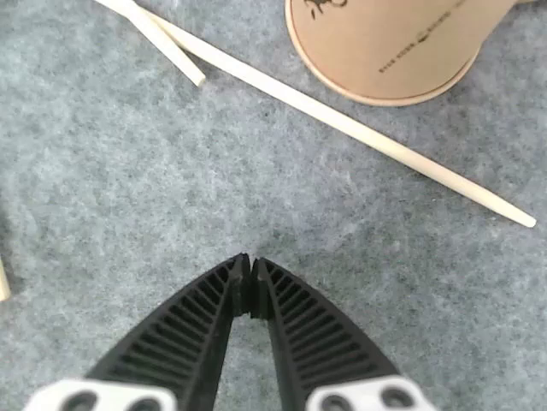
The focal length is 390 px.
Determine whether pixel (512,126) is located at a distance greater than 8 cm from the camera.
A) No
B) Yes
B) Yes
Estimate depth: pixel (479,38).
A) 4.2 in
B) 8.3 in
A) 4.2 in
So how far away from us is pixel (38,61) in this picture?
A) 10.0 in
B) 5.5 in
B) 5.5 in
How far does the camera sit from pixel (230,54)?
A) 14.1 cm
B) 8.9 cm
A) 14.1 cm
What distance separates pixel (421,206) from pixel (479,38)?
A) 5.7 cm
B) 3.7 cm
A) 5.7 cm
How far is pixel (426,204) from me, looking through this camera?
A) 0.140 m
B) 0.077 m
A) 0.140 m
